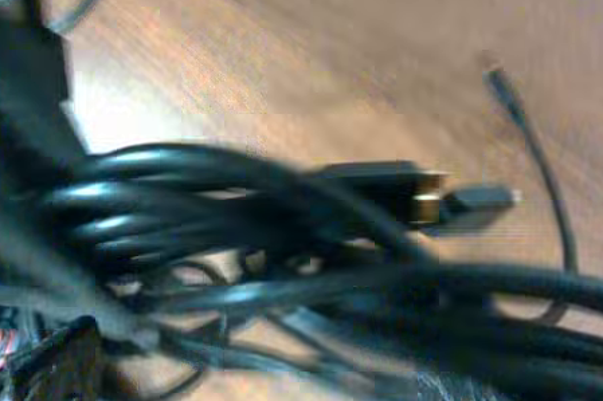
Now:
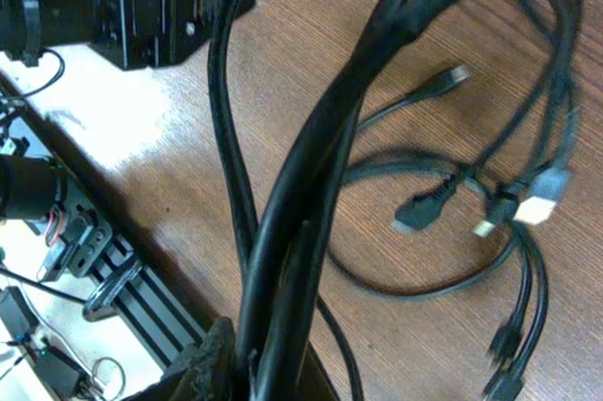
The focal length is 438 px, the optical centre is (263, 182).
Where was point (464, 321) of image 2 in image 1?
out of view
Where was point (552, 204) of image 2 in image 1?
hidden
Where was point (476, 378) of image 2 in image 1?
out of view
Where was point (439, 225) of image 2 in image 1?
hidden
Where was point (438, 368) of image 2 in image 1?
out of view
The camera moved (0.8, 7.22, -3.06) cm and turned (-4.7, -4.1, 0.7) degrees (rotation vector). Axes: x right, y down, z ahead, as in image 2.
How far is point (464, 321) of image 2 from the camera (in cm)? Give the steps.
Match in image 1: out of view, so can't triangulate
Depth by eye ≈ 31.7 cm
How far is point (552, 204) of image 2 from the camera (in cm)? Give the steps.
Match in image 1: hidden, so can't triangulate
Depth by eye ≈ 29.8 cm
